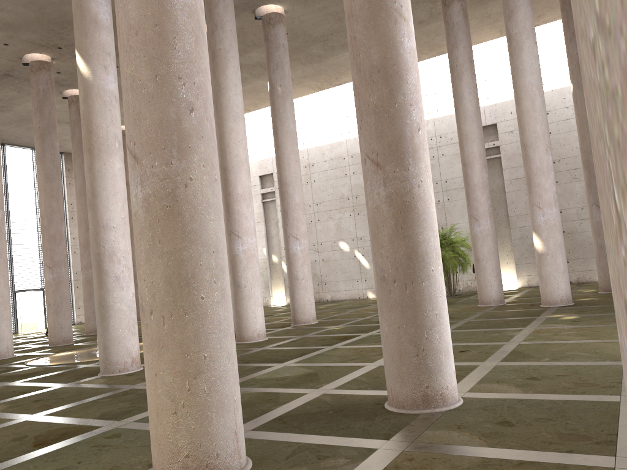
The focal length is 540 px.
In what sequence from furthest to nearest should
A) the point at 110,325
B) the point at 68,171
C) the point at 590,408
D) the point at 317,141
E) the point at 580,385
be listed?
the point at 68,171 → the point at 317,141 → the point at 110,325 → the point at 580,385 → the point at 590,408

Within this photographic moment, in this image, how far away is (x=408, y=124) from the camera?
6.10 meters

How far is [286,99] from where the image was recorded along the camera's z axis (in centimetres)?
1776

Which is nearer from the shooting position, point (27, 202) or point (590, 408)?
point (590, 408)

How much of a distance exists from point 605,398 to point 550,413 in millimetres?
772

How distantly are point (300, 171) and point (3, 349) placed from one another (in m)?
10.6

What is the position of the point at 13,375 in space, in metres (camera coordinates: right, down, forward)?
(-6.86, 3.21, 12.42)

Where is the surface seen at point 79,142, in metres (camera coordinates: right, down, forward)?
(-10.02, -3.98, 23.28)

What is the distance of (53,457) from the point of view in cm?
564

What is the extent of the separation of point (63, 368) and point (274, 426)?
870 centimetres

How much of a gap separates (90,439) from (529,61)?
14582mm

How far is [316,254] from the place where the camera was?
28761mm

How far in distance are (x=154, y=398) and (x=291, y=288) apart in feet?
42.5

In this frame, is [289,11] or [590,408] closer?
[590,408]

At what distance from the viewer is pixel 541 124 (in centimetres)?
1528

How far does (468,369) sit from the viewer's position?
7.83 metres

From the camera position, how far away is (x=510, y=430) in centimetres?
498

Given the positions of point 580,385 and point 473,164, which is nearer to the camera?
point 580,385

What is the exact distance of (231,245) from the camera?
14243 mm

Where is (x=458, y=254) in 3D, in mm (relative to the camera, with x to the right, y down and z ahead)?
(6128, 839, 22882)

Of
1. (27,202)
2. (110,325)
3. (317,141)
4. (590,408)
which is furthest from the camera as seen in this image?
(27,202)

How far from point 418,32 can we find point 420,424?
18.8 m

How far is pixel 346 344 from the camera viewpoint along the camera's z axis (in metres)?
11.8
